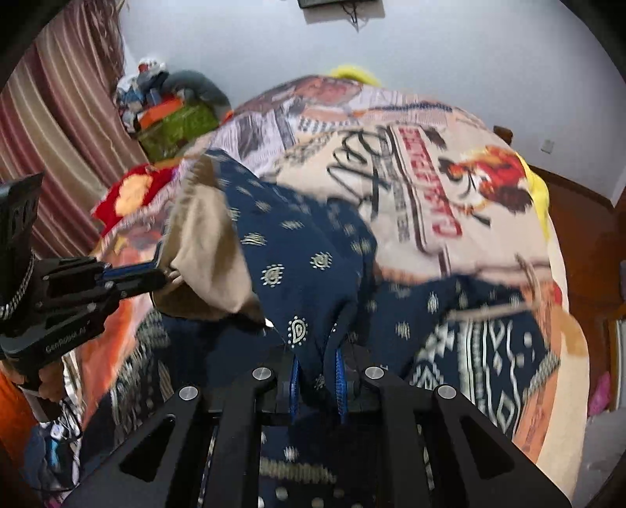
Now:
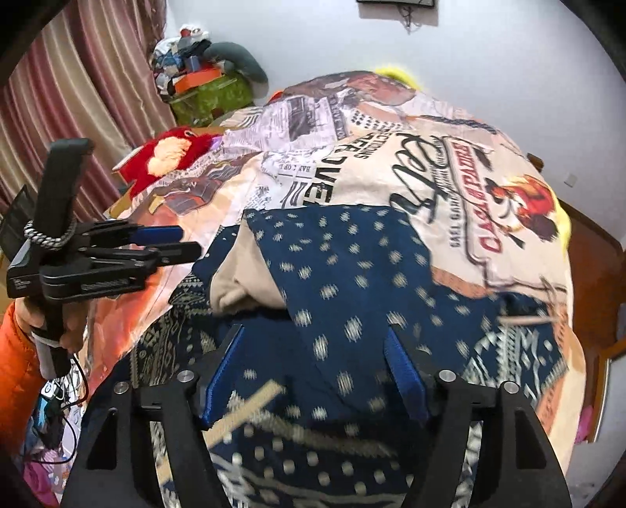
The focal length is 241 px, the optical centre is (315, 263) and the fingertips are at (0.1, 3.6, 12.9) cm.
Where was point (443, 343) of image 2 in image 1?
[389, 353]
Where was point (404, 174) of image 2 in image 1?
[341, 173]
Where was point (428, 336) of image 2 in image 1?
[368, 343]
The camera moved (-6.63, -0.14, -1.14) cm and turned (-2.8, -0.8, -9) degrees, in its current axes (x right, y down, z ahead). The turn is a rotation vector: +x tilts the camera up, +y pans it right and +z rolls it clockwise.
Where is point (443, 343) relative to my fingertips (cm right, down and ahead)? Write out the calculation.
Same point in image 1: (389, 353)
Lens distortion: too large to triangulate
Estimated depth ≈ 16.4 cm
Right of the camera ≈ 10.1 cm
Down from the camera ≈ 6.3 cm
Offset = (right, down, depth) - fingertips = (10.1, 6.3, 16.4) - (0.1, 3.6, 12.9) = (10.0, 2.7, 3.5) cm
Would the fingertips close on that exact spot? no
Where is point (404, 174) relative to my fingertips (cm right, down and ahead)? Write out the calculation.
Same point in image 1: (341, 173)
Lens distortion: too large to triangulate
Estimated depth ≈ 29.7 cm
Right of the camera ≈ 12.3 cm
Down from the camera ≈ -12.2 cm
Offset = (right, down, depth) - fingertips = (12.3, -12.2, 29.7) - (0.1, 3.6, 12.9) = (12.2, -15.8, 16.8) cm
Would the fingertips close on that exact spot? no
